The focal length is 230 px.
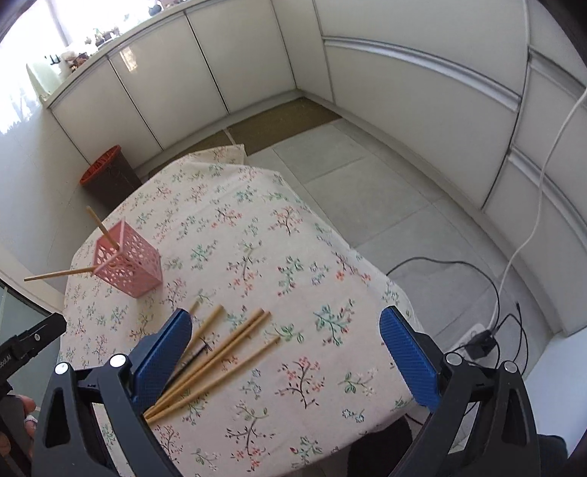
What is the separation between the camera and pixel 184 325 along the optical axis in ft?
0.316

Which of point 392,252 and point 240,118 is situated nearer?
point 392,252

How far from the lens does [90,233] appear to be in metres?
0.742

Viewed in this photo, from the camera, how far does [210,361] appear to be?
236 millimetres

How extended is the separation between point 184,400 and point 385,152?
0.898 meters

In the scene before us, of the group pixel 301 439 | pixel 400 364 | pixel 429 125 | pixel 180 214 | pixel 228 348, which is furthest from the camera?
pixel 429 125

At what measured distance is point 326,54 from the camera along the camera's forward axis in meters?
0.692

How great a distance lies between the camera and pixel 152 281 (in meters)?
0.315

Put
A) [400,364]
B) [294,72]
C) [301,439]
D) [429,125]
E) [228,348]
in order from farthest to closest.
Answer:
[294,72], [429,125], [228,348], [301,439], [400,364]

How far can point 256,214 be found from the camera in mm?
358

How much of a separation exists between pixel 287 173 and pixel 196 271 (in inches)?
22.73

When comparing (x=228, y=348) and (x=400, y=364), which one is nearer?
(x=400, y=364)

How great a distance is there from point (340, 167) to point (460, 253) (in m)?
0.479

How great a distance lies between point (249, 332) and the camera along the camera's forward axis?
0.252 meters

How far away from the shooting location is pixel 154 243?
382 millimetres

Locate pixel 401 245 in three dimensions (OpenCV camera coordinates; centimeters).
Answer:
(27.8, 1.6, 55.8)

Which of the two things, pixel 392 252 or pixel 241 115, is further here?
pixel 241 115

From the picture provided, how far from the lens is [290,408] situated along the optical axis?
0.639 ft

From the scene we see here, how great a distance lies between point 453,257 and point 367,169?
0.405 meters

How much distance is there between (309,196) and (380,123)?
1.198 feet

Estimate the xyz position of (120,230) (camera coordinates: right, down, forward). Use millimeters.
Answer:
(-269, -15, 292)

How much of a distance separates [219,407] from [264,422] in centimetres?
5.6

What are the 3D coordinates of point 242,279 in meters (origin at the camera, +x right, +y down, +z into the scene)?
(-0.067, 0.053, 0.298)
